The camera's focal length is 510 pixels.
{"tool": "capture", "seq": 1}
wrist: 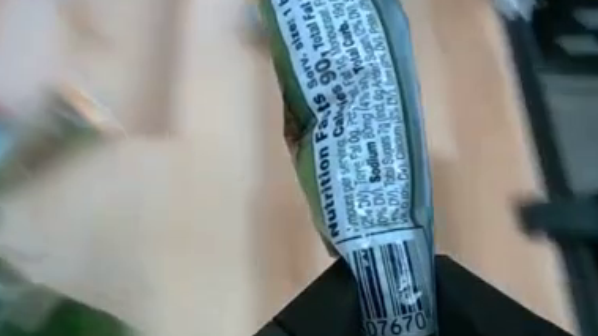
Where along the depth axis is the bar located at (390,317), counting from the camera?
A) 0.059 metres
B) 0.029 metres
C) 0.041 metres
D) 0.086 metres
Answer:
D
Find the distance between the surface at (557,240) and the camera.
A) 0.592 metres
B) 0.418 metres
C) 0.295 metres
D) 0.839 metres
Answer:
C
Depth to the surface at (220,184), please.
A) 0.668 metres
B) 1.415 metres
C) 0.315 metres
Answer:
C
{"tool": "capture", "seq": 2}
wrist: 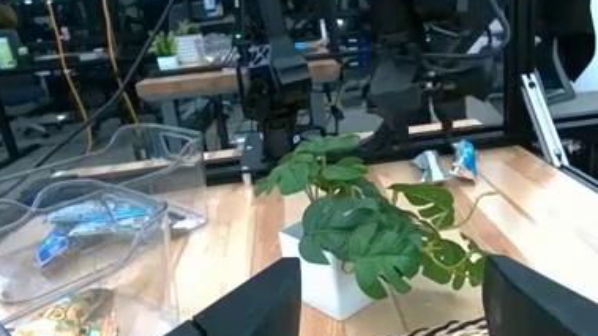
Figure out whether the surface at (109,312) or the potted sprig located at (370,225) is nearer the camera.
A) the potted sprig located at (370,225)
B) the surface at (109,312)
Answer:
A
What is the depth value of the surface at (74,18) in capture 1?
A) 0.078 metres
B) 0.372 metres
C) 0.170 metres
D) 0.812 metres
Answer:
B
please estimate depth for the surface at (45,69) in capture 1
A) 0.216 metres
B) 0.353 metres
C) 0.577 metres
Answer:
B
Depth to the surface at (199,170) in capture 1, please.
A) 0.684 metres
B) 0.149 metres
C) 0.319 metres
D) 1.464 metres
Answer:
C
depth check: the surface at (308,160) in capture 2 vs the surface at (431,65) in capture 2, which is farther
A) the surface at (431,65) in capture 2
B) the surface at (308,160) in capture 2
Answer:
A
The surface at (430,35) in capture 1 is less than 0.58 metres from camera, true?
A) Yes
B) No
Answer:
A
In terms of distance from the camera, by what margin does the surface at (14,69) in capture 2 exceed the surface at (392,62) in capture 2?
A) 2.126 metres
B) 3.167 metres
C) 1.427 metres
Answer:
B
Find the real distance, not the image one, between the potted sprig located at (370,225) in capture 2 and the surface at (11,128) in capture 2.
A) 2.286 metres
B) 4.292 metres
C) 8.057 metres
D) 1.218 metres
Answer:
B
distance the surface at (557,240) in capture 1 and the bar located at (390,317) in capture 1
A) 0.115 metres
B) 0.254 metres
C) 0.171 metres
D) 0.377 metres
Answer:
B
